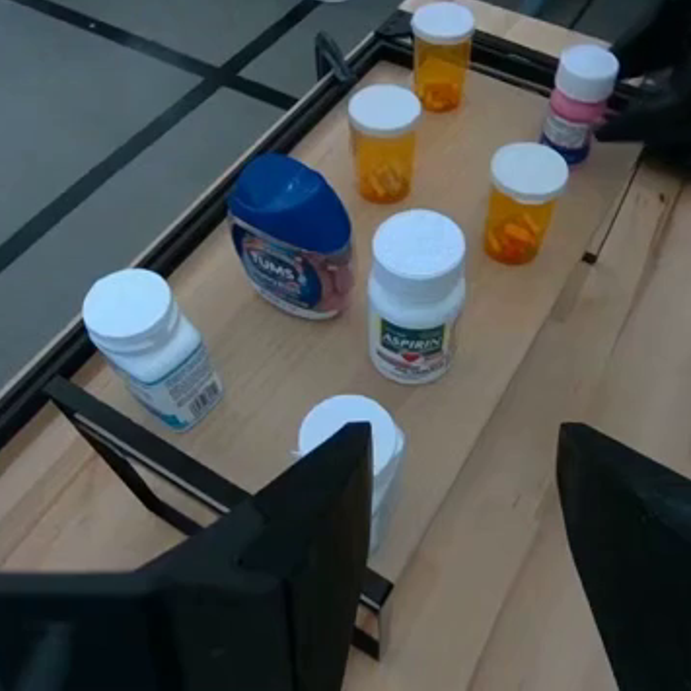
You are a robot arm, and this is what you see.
Suppose this picture is shown in a mirrored, selfie-style preview. Does the white bottle near (145,337) appear on the right or left side of the white cap near (456,28)?
[1] left
[2] right
Answer: 2
Turning the camera which way, left or right, would succeed in moving the white cap near (456,28) toward the centre of the frame?
[1] left
[2] right
Answer: 2
Which side edge of the frame is the white bottle near (145,337) farthest from: right or left?
[1] left
[2] right
Answer: 2
Tearing strips off a print of this image starting at its top, which of the white cap near (456,28) or the white bottle near (145,337) is torn away first?
[1] the white bottle
[2] the white cap
Answer: 2
Trimming the image from the bottom edge upward, which of the white cap near (456,28) or the white bottle near (145,337) stays visible longer?
[1] the white bottle
[2] the white cap
Answer: 2
